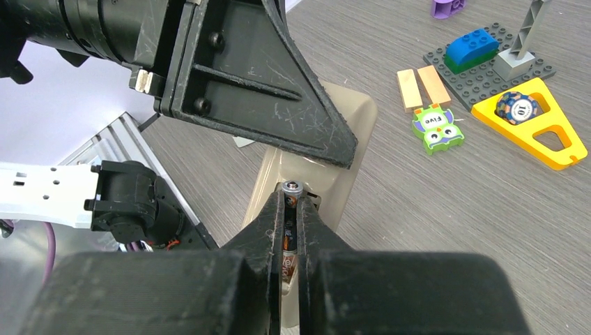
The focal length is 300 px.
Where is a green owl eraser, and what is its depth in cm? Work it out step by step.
Location: (435, 129)
Endpoints: (425, 108), (446, 149)
Apparent size = sqrt((446 - 425)**2 + (149 - 108)**2) = 46 px
Actual size ~ 6.6 cm
Distance from the camera = focal length * actual size / apparent size = 300 * 6.6 / 46 = 43.0 cm
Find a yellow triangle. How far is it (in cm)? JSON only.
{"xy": [522, 132], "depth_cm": 38.2}
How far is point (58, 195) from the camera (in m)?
0.32
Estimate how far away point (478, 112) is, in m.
0.41
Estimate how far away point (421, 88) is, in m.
0.47
